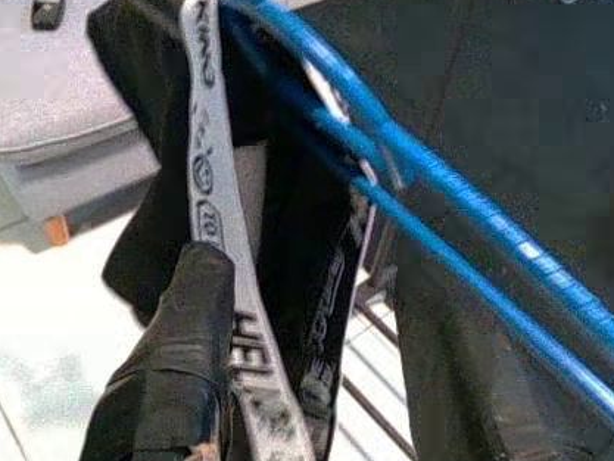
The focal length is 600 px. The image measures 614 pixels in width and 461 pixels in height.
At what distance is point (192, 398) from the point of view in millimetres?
68

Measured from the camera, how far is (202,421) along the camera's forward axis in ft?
0.220

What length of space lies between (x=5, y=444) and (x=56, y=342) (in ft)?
0.538

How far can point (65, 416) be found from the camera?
33.09 inches

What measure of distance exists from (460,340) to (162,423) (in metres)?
0.036

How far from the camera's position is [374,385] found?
927 millimetres

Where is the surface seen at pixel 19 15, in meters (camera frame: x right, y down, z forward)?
(-0.454, -0.341, 0.897)

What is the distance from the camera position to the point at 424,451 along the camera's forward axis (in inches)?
3.59

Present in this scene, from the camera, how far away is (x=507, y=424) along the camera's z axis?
0.223 feet

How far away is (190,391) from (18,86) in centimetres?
84.8

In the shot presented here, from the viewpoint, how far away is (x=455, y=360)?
0.073 meters

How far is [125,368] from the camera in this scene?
71 mm

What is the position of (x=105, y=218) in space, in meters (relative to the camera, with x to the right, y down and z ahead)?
(-0.374, -0.022, 1.080)

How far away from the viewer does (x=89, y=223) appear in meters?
1.071

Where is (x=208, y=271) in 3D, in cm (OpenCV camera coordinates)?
(-1.4, 0.6, 8.7)

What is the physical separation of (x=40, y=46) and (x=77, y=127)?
0.594ft
